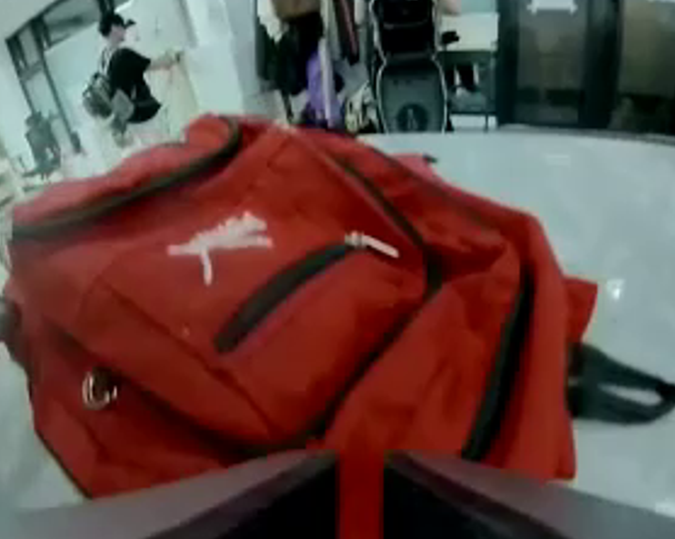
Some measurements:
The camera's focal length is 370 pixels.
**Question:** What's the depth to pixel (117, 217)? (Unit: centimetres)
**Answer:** about 24.4 cm

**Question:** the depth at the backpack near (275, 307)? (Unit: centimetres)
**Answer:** about 20.5 cm

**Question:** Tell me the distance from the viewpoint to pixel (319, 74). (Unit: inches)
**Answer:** about 94.2 in

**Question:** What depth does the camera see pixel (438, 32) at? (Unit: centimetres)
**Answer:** about 140.7 cm

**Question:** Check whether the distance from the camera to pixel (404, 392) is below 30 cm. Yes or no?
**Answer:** yes

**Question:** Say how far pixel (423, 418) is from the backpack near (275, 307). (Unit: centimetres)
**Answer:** about 9.9 cm

